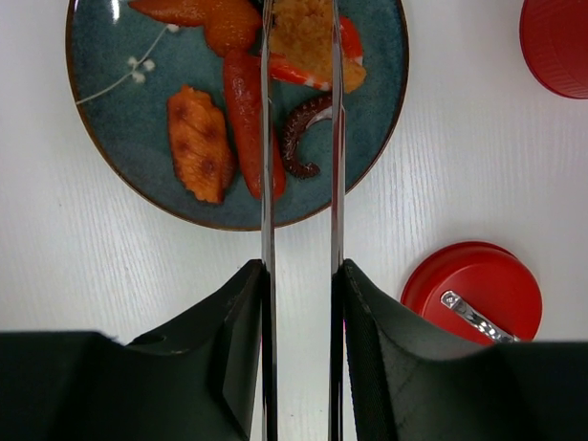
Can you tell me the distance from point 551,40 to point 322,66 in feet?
0.49

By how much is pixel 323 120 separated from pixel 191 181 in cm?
9.6

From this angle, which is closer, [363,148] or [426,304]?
[363,148]

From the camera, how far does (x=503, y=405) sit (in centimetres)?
3.4

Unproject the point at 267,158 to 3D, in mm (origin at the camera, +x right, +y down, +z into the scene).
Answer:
(-17, -39, 237)

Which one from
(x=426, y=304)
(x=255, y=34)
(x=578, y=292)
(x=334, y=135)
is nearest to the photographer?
(x=255, y=34)

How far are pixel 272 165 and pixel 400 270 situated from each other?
0.13 m

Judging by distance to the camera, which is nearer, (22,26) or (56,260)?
(22,26)

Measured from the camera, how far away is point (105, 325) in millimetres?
294

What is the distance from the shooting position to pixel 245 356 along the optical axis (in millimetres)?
98

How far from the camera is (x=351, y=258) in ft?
0.95

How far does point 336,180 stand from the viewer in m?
0.25

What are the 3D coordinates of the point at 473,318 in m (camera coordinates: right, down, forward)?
(0.131, 0.071, 0.268)

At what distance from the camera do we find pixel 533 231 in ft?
0.95

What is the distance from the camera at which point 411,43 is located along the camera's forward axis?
0.841 feet

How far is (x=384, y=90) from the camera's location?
0.24 m

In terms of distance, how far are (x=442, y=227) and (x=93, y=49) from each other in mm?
270

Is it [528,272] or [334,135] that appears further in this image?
[528,272]

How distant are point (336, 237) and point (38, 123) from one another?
0.23 m

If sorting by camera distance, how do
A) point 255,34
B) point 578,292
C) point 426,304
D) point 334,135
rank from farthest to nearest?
1. point 578,292
2. point 426,304
3. point 334,135
4. point 255,34

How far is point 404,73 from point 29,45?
248 millimetres

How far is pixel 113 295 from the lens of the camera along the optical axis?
0.29m

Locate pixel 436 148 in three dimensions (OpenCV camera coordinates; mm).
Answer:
(105, -53, 273)
